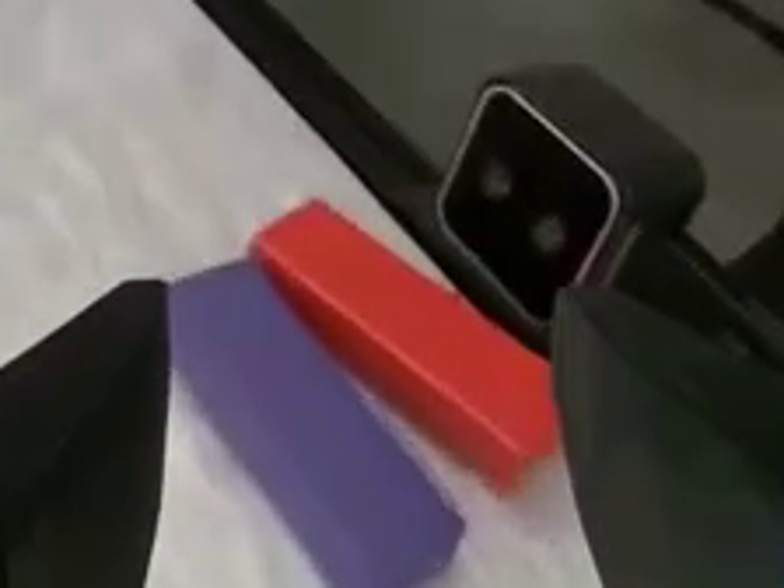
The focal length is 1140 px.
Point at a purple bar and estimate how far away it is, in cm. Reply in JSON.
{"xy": [369, 516], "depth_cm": 20.3}
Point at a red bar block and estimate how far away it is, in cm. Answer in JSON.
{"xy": [421, 348], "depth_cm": 23.4}
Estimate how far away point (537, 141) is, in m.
0.24
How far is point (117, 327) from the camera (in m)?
0.09
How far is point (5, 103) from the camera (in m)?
0.31
